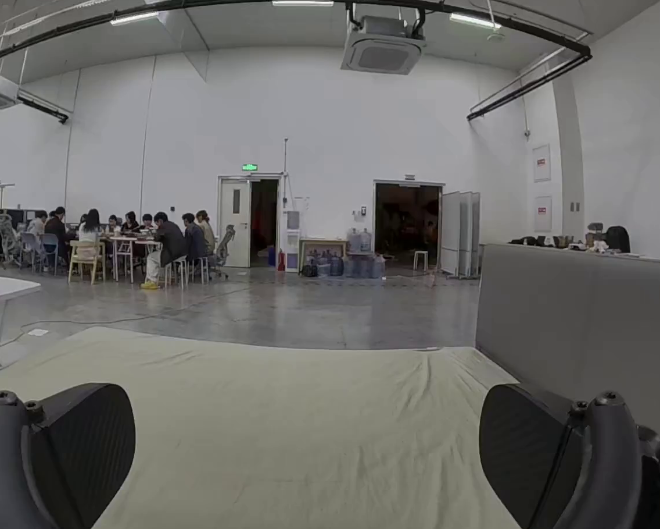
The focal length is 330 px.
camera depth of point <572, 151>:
6.03 m.
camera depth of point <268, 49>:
6.50 m.
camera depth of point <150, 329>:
2.93 m.
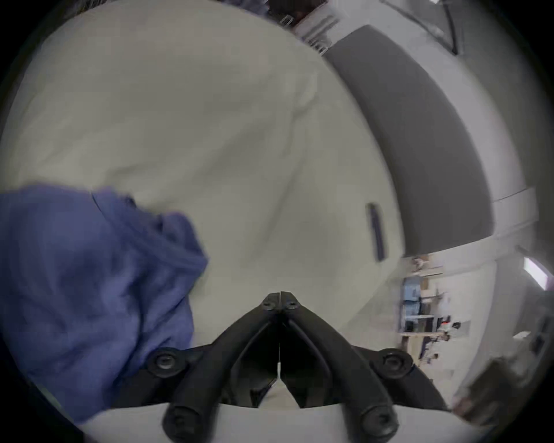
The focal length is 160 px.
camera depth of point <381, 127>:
0.64 m.
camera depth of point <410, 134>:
0.53 m.
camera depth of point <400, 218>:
0.63 m.
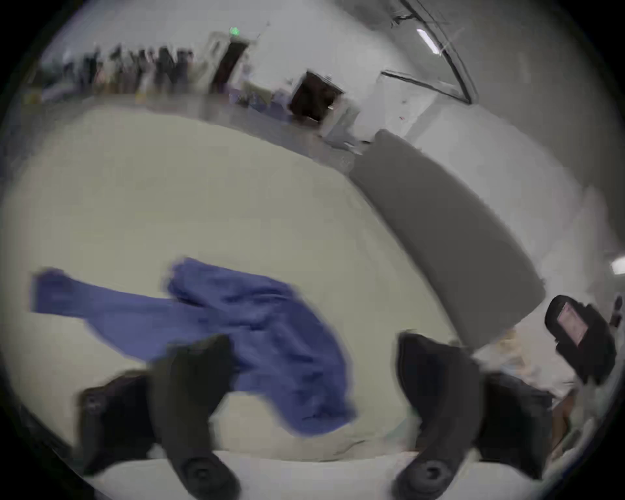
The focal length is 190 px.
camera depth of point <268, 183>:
0.74 m.
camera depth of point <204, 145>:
0.71 m.
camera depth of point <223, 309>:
0.29 m.
